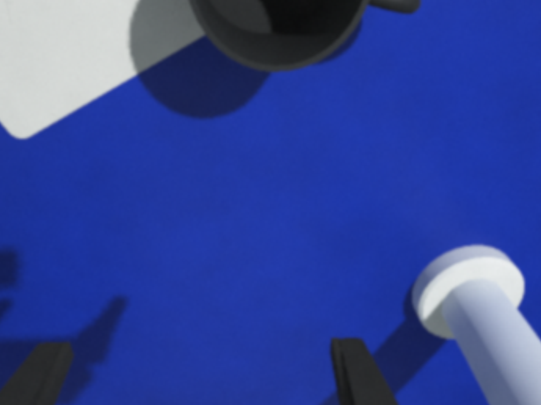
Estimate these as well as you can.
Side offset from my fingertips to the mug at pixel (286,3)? Right: 1.4 inches
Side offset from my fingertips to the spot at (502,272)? Right: 8.7 inches
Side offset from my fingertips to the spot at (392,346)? Right: 5.9 inches
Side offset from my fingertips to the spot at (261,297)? Right: 0.9 inches
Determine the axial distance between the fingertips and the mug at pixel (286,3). 9.2 inches
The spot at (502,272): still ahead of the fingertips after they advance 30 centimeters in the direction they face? No
